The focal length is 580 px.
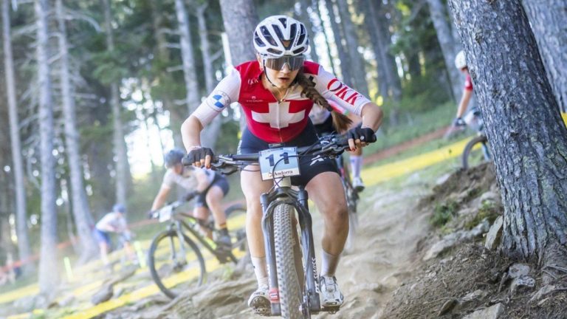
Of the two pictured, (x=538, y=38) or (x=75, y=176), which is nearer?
(x=538, y=38)

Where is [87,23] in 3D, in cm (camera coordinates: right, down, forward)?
(-908, -631, 2673)

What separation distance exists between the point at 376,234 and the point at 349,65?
78.4 ft

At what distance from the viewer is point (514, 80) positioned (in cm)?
389

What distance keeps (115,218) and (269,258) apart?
13.4 m

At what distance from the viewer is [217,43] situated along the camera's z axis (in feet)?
85.0

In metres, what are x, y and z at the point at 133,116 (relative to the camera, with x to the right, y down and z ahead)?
(-6.84, -1.98, 26.39)

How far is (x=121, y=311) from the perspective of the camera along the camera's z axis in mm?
7652

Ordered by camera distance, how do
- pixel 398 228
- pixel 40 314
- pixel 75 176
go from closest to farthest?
pixel 398 228, pixel 40 314, pixel 75 176

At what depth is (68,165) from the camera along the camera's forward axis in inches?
1076

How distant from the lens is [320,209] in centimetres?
431

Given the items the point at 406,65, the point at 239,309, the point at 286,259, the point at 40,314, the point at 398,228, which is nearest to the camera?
the point at 286,259

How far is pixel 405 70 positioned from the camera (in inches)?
1642

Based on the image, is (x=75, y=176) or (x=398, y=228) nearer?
(x=398, y=228)

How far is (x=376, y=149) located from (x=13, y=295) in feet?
45.9

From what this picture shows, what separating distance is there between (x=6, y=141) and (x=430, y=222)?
25953 millimetres

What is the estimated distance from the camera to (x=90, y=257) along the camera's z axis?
21156 millimetres

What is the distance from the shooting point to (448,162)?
11102 mm

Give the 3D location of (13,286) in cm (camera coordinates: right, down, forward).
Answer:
(-1014, 479, 2169)

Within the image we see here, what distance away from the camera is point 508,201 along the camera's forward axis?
13.2 feet

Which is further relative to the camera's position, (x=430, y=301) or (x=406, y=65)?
(x=406, y=65)

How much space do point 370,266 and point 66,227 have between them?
96.8 ft

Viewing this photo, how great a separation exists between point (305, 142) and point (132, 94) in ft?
82.7
